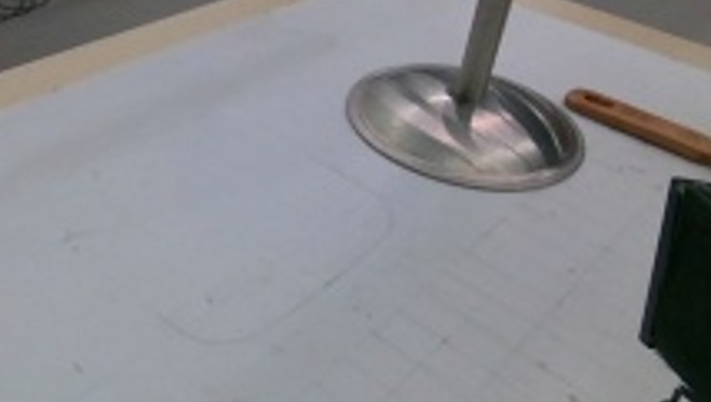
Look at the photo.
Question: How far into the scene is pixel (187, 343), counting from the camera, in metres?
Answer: Approximately 0.300 metres.

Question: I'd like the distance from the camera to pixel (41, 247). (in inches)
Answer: It's 12.9 inches away.

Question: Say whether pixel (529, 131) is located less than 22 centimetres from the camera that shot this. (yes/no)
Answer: no

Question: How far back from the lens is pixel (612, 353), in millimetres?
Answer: Depth: 341 millimetres.

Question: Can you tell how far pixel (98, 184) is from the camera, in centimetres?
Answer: 37.2 centimetres or so.

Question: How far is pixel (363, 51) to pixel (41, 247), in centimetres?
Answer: Just about 30.3 centimetres.

